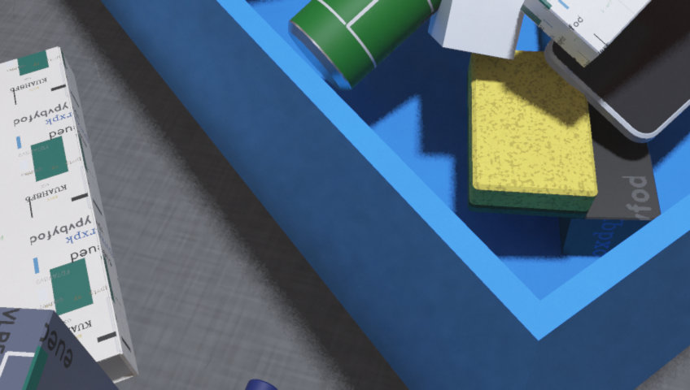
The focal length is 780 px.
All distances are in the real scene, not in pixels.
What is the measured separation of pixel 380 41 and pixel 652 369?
0.22 metres

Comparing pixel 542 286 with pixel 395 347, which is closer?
pixel 395 347

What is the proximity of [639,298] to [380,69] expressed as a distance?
0.985 feet

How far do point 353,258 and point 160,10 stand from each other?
0.614 feet

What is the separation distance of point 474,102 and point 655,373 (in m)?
0.17

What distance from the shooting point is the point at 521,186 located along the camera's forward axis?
386 millimetres

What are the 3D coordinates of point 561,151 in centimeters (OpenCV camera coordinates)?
(11.0, -2.2, 39.7)

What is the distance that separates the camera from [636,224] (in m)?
0.41

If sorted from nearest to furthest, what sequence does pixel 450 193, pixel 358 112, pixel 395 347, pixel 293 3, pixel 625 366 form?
1. pixel 625 366
2. pixel 395 347
3. pixel 450 193
4. pixel 358 112
5. pixel 293 3

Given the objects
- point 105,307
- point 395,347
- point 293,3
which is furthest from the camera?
point 293,3

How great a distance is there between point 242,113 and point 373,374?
0.15 meters

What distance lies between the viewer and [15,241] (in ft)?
1.44

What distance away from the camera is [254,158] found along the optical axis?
0.43m

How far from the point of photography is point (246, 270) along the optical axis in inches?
17.71

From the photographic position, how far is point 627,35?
432 millimetres

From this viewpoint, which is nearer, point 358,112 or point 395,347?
point 395,347

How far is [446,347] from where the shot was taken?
0.31m

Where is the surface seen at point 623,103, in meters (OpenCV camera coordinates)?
(0.147, -0.048, 0.412)

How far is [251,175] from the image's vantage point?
45.8cm

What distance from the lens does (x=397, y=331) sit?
360 mm

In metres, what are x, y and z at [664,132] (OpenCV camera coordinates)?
(0.196, -0.039, 0.480)

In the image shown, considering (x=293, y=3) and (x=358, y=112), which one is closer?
(x=358, y=112)

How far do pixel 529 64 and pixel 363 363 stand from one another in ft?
0.61
